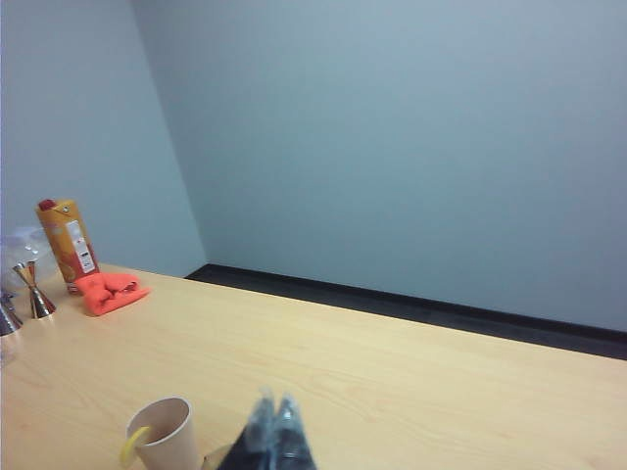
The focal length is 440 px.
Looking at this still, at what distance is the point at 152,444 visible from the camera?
1.642 ft

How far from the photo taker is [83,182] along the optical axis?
209.9 cm

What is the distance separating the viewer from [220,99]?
2152 mm

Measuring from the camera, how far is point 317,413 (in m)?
0.617

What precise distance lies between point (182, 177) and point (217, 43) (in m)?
0.849

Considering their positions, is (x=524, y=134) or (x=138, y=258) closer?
(x=524, y=134)

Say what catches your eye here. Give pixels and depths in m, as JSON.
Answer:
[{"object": "paper cup", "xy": [162, 435], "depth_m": 0.556}]

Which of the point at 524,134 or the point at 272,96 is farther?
the point at 272,96

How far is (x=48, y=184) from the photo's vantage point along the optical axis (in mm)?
1966

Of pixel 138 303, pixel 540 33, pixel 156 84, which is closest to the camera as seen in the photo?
pixel 138 303

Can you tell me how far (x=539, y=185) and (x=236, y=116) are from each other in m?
1.363

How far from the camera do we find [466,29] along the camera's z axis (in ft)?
4.809

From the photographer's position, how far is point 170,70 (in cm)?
224.4

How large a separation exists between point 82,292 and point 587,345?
169.8 centimetres

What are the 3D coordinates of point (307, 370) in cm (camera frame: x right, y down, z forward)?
(-1.9, 21.7, 70.5)

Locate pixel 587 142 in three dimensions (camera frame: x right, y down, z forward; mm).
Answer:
(857, -291, 1431)

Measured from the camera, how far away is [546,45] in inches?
53.97

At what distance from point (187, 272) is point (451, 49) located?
1.918 meters
